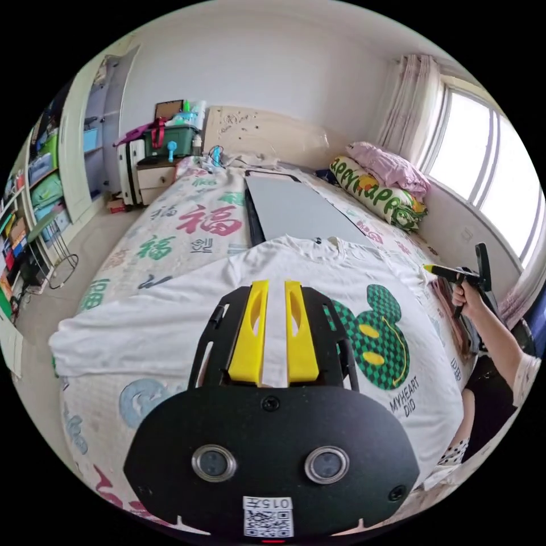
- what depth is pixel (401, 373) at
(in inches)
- 11 inches
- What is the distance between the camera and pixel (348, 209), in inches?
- 42 inches
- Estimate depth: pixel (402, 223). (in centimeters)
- 124 centimeters
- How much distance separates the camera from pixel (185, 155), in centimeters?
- 137 centimeters
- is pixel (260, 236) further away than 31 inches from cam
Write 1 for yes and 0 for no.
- 0
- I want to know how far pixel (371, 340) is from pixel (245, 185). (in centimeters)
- 110 centimeters
